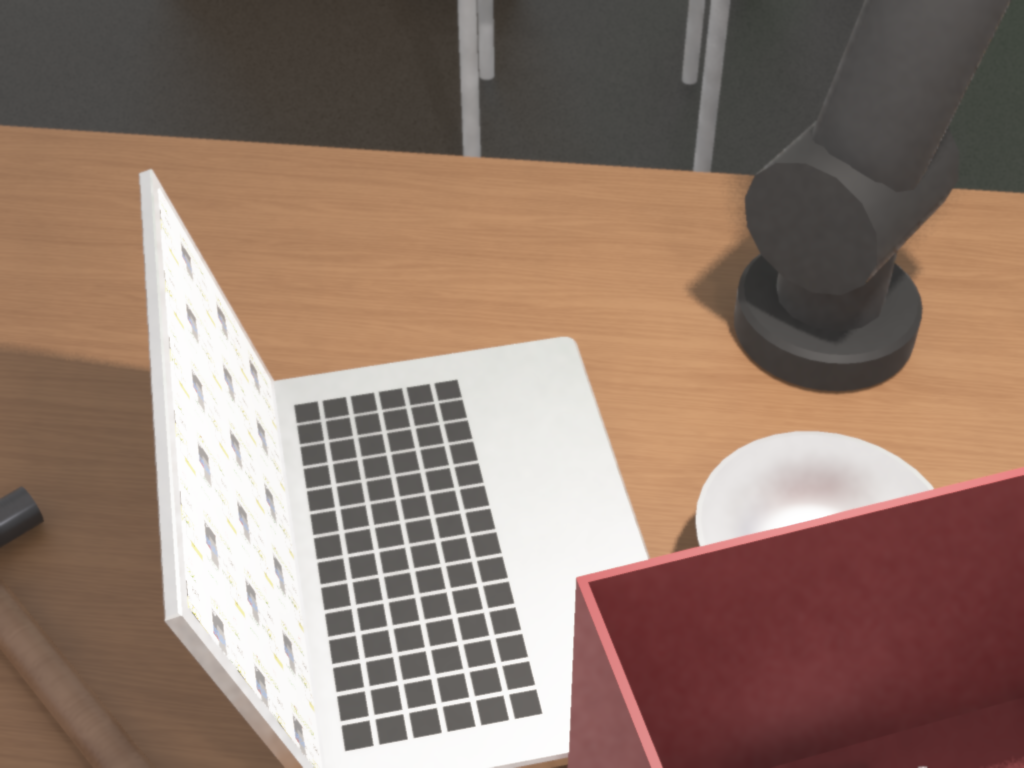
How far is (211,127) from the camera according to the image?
8.718 feet

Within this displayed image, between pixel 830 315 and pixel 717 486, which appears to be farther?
pixel 830 315

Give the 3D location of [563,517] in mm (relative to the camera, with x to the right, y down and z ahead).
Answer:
(32, 83, 915)

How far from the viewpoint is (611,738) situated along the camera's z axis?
0.626m

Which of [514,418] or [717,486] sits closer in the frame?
[717,486]

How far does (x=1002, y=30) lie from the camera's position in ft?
9.369

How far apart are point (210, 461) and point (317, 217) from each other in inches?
15.81

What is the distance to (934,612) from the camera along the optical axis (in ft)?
2.403

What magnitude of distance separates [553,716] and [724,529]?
0.164 metres

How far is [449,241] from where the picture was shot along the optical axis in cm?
111.3

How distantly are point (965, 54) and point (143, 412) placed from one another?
56.9 centimetres

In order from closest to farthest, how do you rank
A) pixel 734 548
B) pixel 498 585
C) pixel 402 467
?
pixel 734 548, pixel 498 585, pixel 402 467

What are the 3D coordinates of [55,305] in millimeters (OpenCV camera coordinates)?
(-332, -57, 1067)

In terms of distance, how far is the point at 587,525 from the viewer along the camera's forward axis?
91.0 centimetres

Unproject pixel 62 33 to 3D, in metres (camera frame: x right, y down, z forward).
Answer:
(-0.878, -0.685, 2.869)

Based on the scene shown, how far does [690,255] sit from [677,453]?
0.197 metres

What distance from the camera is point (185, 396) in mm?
763

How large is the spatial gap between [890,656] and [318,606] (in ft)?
1.083

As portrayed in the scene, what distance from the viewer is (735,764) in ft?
2.589

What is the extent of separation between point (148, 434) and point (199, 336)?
0.562 feet

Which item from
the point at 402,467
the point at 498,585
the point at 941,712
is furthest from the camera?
the point at 402,467

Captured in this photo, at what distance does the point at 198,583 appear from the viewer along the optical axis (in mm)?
678
